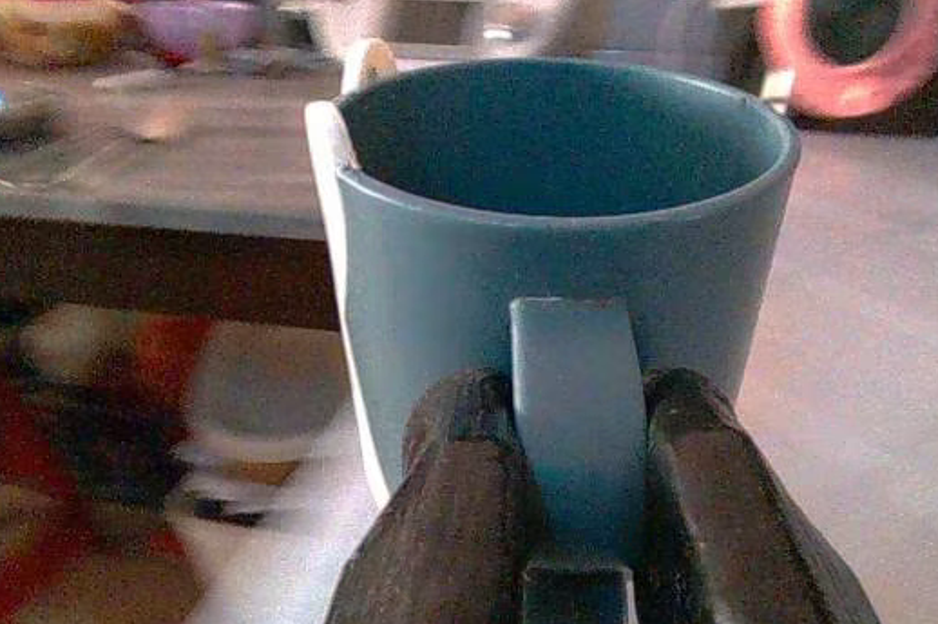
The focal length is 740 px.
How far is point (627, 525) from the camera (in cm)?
7.7
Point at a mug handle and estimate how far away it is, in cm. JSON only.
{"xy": [578, 400], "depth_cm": 7.9}
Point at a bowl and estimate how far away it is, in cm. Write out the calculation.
Position in the image: (189, 29)
Opposite edges: (145, 33), (257, 26)
Apparent size = sqrt((257 - 145)^2 + (33 - 26)^2) = 112 px
Actual size ≈ 13.2 cm
Distance = focal length * actual size / apparent size = 740 * 13.2 / 112 = 87.2 cm
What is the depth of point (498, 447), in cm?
7.3
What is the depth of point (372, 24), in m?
0.749
